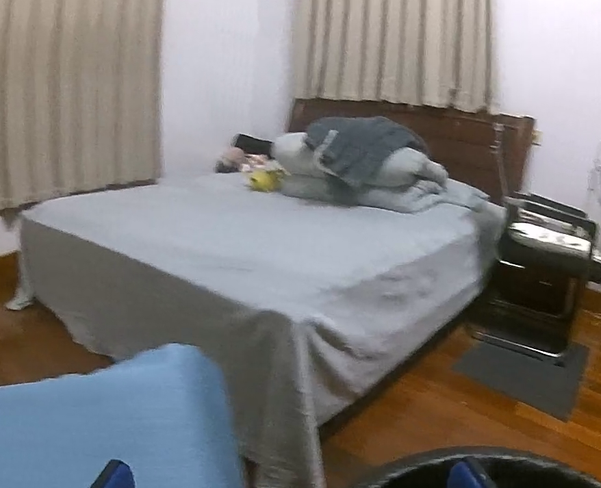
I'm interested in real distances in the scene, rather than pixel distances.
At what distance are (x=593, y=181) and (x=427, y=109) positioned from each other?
43.32 inches

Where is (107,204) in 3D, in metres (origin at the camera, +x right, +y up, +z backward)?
(-0.828, 0.206, -1.691)

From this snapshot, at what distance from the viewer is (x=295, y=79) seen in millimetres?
3084

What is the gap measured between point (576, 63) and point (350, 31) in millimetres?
1491

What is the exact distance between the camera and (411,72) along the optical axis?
98.85 inches

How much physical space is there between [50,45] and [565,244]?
2.799 metres

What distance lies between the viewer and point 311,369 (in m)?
0.824

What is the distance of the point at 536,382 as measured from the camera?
52.16 inches

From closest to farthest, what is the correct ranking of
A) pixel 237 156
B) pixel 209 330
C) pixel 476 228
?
pixel 209 330 → pixel 476 228 → pixel 237 156

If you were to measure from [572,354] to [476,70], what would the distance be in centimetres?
170.4

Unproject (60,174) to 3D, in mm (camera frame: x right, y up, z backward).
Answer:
(-1430, 496, -2244)

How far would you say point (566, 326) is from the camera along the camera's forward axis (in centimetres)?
174.4

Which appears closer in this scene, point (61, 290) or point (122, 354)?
point (122, 354)

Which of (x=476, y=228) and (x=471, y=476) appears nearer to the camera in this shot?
(x=471, y=476)

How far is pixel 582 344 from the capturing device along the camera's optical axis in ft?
5.492

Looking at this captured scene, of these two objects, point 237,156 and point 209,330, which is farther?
point 237,156

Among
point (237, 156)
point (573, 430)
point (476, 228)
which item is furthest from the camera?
point (237, 156)

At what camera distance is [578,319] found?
1.946 m

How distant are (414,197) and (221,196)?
2.810 feet

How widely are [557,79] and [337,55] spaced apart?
1482 millimetres

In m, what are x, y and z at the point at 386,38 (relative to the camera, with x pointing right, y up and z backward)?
(0.562, 1.412, -2.550)

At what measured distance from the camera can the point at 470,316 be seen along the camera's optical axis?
1817 mm

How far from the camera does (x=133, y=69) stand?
2461 millimetres
